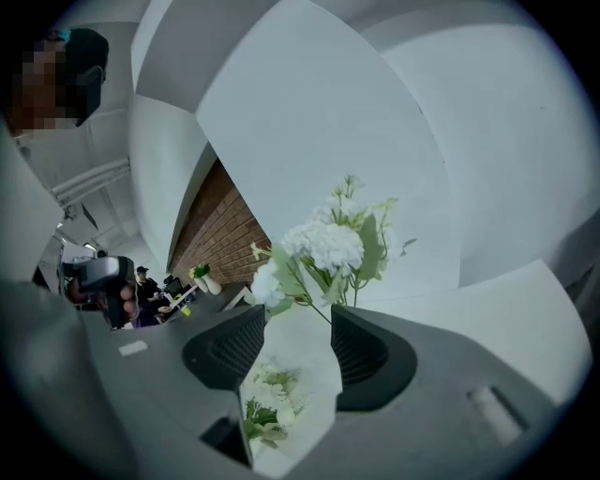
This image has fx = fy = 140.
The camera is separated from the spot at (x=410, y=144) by 0.155 m.
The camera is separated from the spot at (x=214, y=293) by 1.101 m.
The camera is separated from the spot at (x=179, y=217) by 0.838 m.
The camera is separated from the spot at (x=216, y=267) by 1.220 m.
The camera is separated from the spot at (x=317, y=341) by 0.325 m.
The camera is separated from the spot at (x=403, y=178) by 0.184 m.
